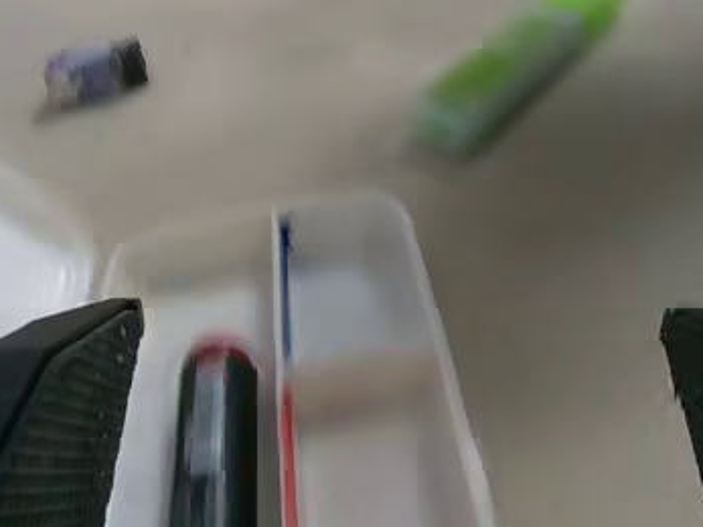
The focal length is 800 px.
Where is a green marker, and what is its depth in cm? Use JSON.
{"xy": [481, 94], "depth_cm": 27.7}
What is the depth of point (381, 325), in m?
0.204
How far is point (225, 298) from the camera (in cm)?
22.4
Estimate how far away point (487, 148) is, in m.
0.264
